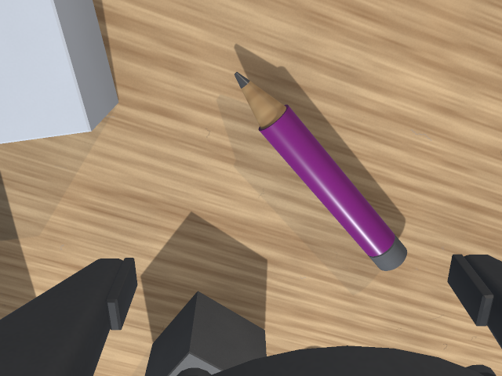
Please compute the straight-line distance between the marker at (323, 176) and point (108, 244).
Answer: 0.124 m
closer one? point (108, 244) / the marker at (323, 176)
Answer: The marker at (323, 176)
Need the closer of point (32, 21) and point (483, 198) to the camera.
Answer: Point (32, 21)
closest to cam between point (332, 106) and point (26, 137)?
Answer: Point (26, 137)
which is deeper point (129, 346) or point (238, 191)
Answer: Point (129, 346)
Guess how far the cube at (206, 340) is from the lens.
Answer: 0.246 m
